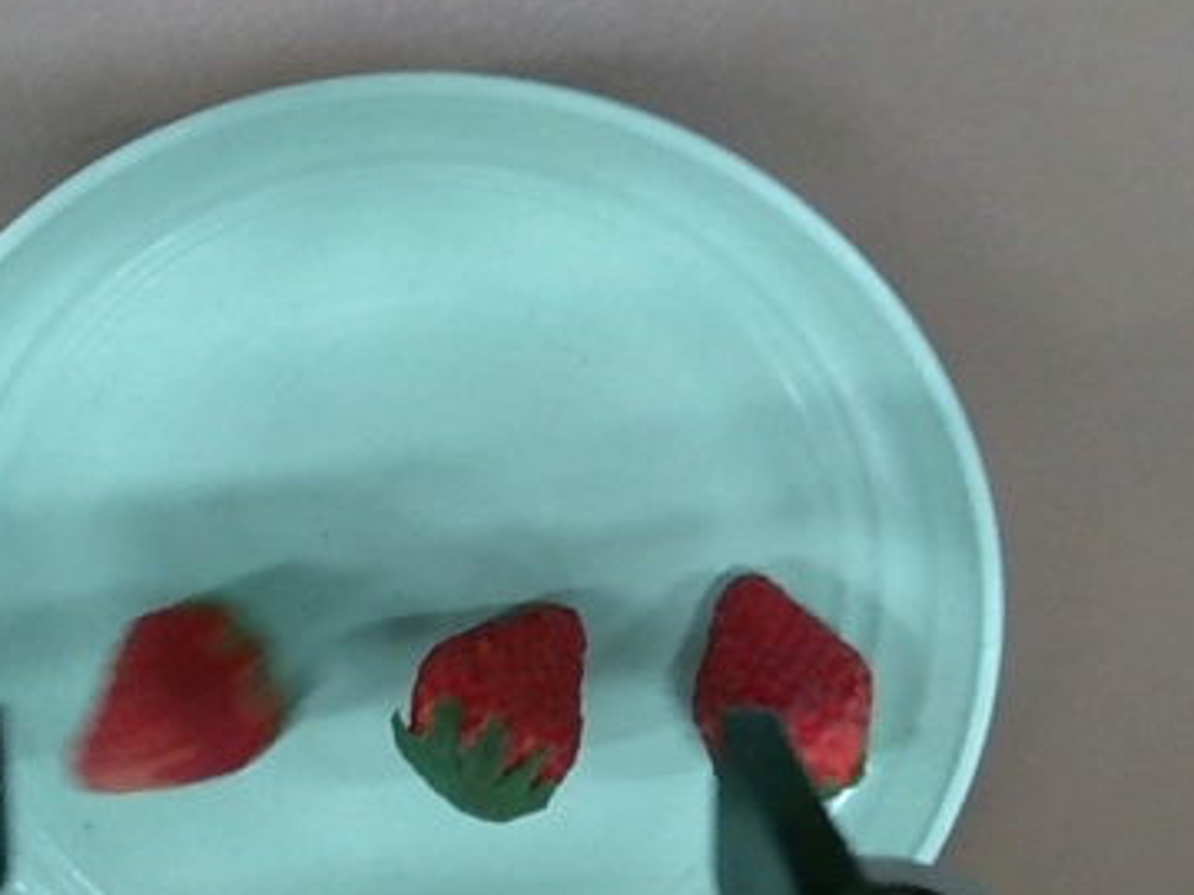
> What's the actual width across the strawberry @ (489, 740), in inches? Tell me briefly.
Probably around 1.1 in.
> What's the depth of the strawberry @ (489, 740) in this frame, in inches? Tell me briefly.
Approximately 8.4 in.
